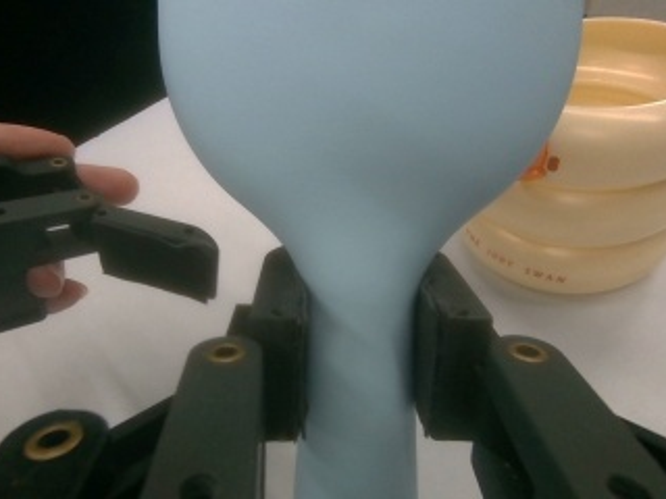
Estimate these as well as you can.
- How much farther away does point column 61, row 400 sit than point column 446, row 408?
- approximately 15.3 centimeters
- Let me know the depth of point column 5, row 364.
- approximately 25.2 centimeters
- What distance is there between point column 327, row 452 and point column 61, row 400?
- approximately 21.2 centimeters
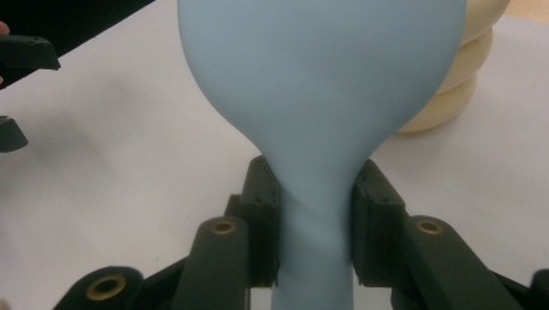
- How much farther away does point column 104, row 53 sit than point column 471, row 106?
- approximately 16.5 centimeters
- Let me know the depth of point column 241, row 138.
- approximately 26.0 centimeters
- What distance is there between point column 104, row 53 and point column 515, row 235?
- approximately 45.4 centimeters
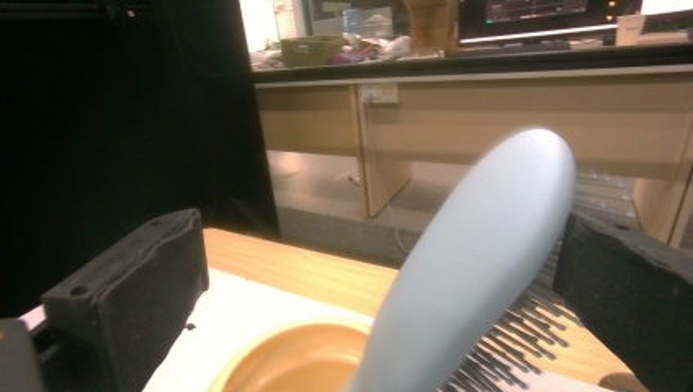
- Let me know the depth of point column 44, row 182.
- approximately 105.9 centimeters
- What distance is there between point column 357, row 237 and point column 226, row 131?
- approximately 81.6 centimeters
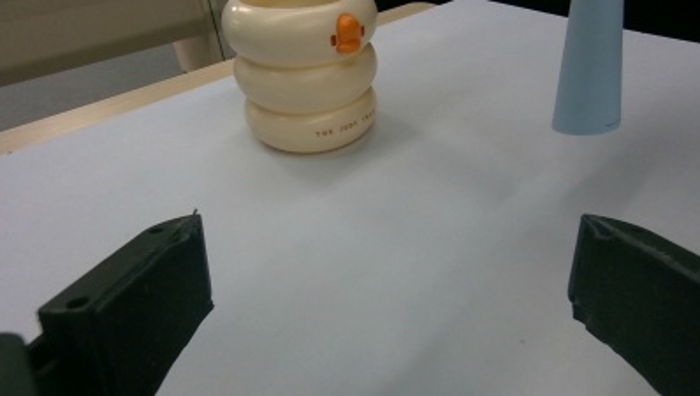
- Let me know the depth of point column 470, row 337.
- approximately 17.7 centimeters
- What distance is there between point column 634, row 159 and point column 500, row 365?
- approximately 20.5 centimeters
